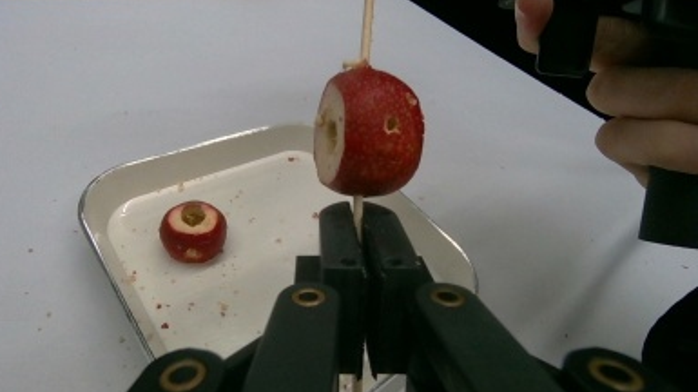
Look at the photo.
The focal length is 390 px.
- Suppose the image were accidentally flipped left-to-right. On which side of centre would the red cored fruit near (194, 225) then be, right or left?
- Right.
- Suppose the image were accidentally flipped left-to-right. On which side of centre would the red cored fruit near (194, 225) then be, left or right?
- Right.
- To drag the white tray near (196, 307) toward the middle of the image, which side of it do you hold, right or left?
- Right.
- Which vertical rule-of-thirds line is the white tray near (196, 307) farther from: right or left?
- Right.
